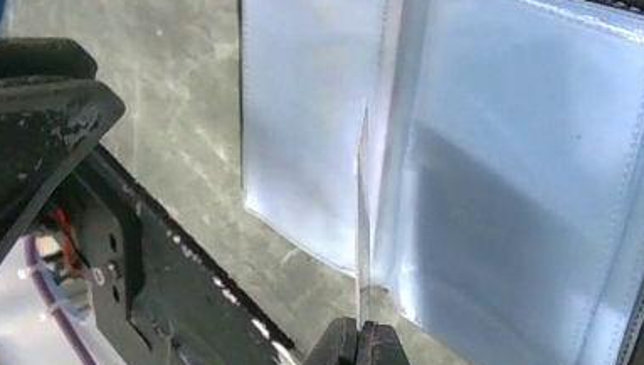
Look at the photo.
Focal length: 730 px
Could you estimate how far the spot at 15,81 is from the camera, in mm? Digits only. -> 184
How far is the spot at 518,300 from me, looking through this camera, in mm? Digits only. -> 170
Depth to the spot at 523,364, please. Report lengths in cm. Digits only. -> 17
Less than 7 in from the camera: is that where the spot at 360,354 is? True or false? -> true
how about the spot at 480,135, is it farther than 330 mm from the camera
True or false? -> false
